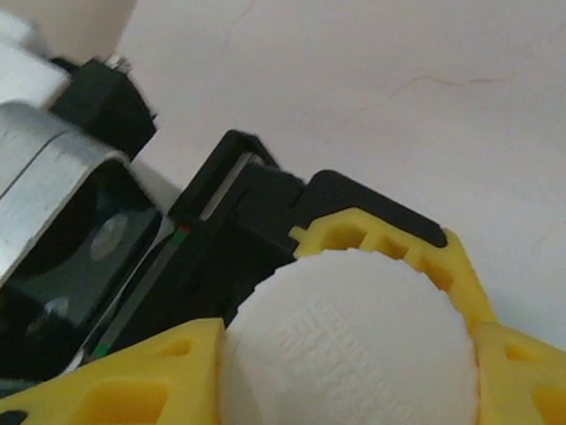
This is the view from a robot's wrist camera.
<question>How far apart are the fingertips and the white ribbed plastic screw cap (millimeters)?</question>
<answer>Around 14 mm</answer>
